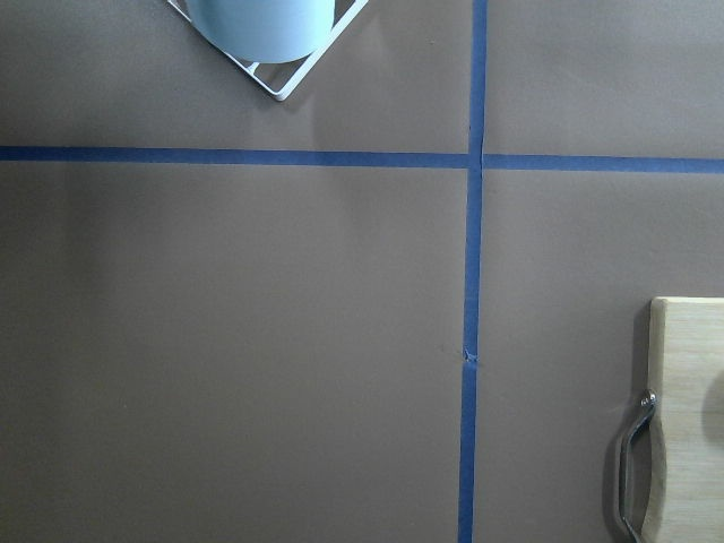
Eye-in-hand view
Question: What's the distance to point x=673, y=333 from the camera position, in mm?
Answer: 338

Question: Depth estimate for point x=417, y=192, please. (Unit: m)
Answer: 0.353

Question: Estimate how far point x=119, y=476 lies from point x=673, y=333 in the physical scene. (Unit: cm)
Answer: 38.1

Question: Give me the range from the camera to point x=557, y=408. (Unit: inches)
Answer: 13.9

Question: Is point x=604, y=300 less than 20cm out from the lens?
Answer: no

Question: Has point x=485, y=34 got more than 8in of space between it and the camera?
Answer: yes

